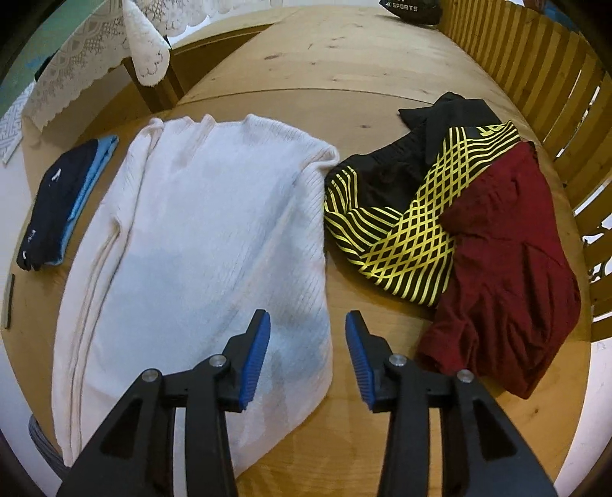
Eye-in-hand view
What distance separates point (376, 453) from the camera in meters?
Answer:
roughly 0.120 m
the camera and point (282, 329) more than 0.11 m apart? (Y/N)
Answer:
Y
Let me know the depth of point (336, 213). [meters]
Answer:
roughly 0.171 m
